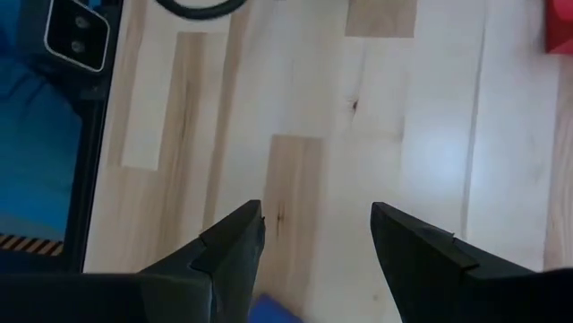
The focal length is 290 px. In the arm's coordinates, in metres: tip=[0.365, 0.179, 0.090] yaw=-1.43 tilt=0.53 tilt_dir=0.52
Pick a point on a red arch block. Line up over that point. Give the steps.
Red arch block: pixel (558, 21)
Spot straight below the gripper: (335, 207)
Gap right in the picture ≈ 0.133 m
Gap up in the picture ≈ 0.109 m
Picture right, in the arm's axes = (cos(yaw), sin(yaw)) = (cos(-1.43), sin(-1.43)) = (0.140, -0.990)
Picture up, in the arm's axes = (-sin(yaw), cos(yaw)) = (0.990, 0.140)
Move = gap right * picture right + gap up * picture up = 0.133 * (0.140, -0.990) + 0.109 * (0.990, 0.140) = (0.127, -0.116) m
Target = tip + move = (0.365, 0.179) + (0.127, -0.116) = (0.492, 0.063) m
Length of the move = sqrt(0.127^2 + (-0.116)^2) = 0.172 m
Lined up to begin with (within 0.02 m)? 0.172 >= 0.02, so no
